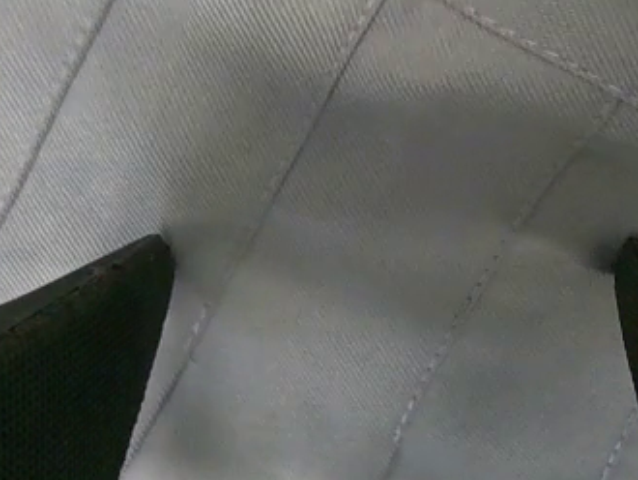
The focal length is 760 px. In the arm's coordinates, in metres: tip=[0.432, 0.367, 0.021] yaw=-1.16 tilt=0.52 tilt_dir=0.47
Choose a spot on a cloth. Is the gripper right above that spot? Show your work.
Cloth: at (397, 2)
Where the gripper would land: (391, 254)
Offset right in the image ≈ 0.002 m
Offset up in the image ≈ 0.049 m
Image right, in the arm's axes = (cos(yaw), sin(yaw)) = (cos(-1.16), sin(-1.16)) = (0.399, -0.917)
Image up, in the arm's axes = (-sin(yaw), cos(yaw)) = (0.917, 0.399)
Move = offset right × image right + offset up × image up = 0.002 × (0.399, -0.917) + 0.049 × (0.917, 0.399) = (0.046, 0.018) m
New position = tip + move = (0.432, 0.367) + (0.046, 0.018) = (0.478, 0.385) m
Length of the move = √(0.046² + 0.018²) = 0.049 m
Lined up (within 0.02 m)? 0.049 ≥ 0.02, so no
